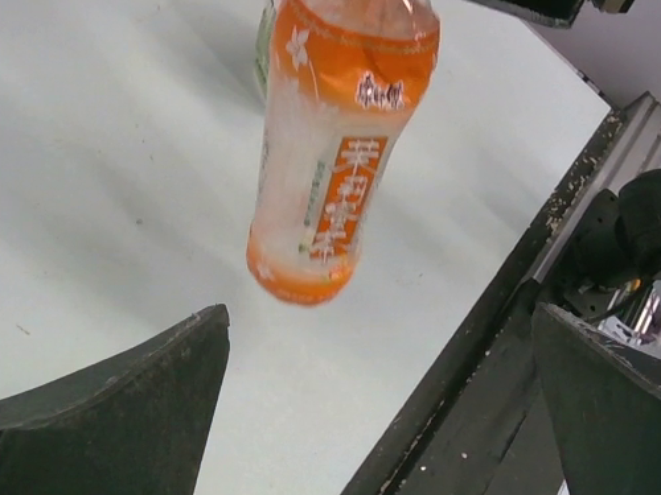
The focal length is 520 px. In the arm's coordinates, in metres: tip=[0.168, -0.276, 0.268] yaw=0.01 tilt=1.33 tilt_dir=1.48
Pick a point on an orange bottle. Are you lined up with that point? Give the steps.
Orange bottle: pixel (336, 135)
Going straight down, the gripper lands at: (252, 424)
Offset right in the picture ≈ -0.008 m (measured parallel to the ground, though from here the point appears right of the landing spot)
Offset up in the picture ≈ 0.082 m
Picture right, in the arm's axes = (cos(yaw), sin(yaw)) = (cos(0.01), sin(0.01)) = (1.000, 0.010)
Picture up, in the arm's axes = (-sin(yaw), cos(yaw)) = (-0.010, 1.000)
Move = offset right * picture right + offset up * picture up = -0.008 * (1.000, 0.010) + 0.082 * (-0.010, 1.000) = (-0.009, 0.082) m
Target = tip + move = (0.168, -0.276) + (-0.009, 0.082) = (0.159, -0.194) m
Distance to move = sqrt((-0.009)^2 + 0.082^2) = 0.082 m
Lined up (within 0.02 m)? 0.082 >= 0.02, so no
